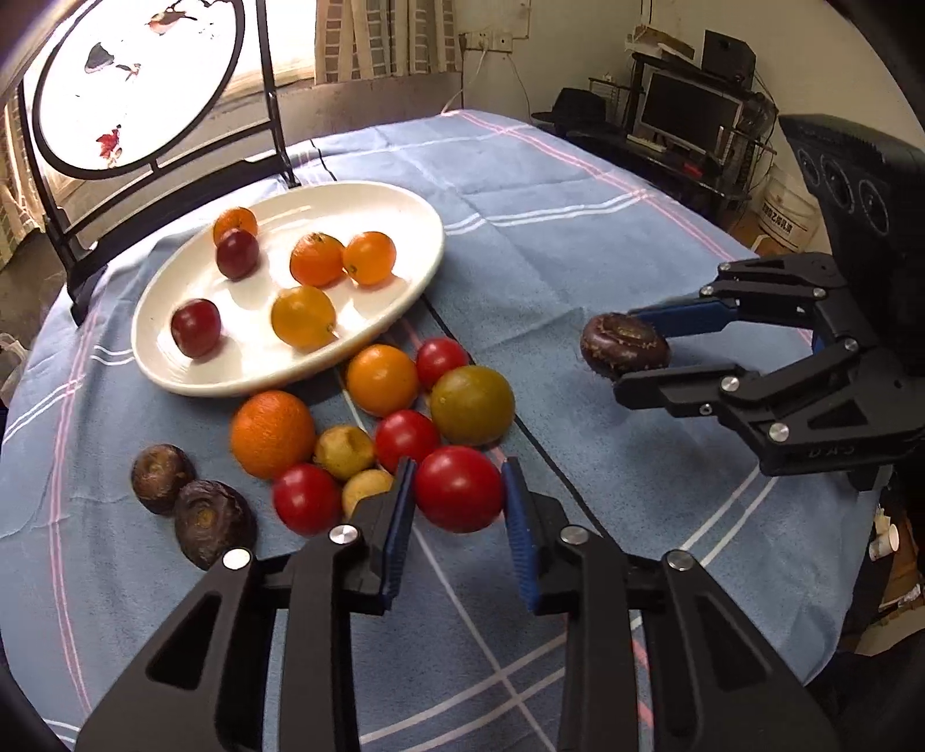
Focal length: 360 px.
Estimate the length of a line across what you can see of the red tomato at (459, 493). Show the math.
Actual size ≈ 2.8 cm
Opposite edges: (459, 446), (459, 533)
Size in the image = 533 − 446 = 87 px
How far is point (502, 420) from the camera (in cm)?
15.7
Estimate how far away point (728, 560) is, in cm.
12.0
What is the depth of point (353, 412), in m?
0.18
